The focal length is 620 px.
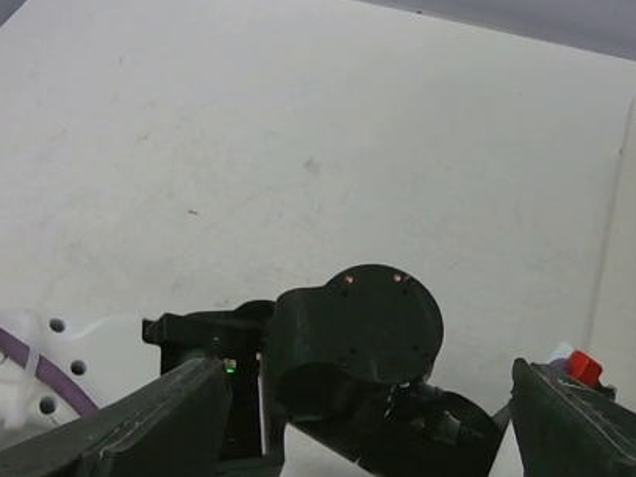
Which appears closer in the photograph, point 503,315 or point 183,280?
point 503,315

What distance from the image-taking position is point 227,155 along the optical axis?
2.194 feet

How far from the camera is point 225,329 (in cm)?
30.9

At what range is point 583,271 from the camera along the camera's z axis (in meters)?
0.540

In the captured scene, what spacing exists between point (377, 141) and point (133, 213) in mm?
261

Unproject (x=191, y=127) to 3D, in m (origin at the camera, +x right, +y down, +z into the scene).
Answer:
(-0.138, -0.122, 0.696)

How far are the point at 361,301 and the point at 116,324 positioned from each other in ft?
0.373

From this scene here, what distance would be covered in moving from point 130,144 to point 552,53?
48.4 centimetres

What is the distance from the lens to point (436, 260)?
56.7cm

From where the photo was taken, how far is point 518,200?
1.935ft

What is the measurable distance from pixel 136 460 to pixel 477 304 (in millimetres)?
475

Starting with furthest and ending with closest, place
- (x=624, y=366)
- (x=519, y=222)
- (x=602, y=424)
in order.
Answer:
(x=519, y=222), (x=624, y=366), (x=602, y=424)

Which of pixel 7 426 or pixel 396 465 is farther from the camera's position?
pixel 396 465

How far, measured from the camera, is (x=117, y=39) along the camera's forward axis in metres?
0.792

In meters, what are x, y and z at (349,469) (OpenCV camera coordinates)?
(0.025, 0.182, 0.479)

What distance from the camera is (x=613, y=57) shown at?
0.710 metres

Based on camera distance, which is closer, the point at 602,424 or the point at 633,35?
the point at 602,424

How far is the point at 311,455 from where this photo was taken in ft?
1.602

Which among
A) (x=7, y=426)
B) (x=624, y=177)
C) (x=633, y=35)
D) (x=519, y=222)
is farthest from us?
(x=633, y=35)

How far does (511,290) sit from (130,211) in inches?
15.19

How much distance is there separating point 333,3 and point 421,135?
243 mm

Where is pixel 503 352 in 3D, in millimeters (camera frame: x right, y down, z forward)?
(159, 97, 511)

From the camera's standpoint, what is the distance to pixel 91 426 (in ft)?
0.314
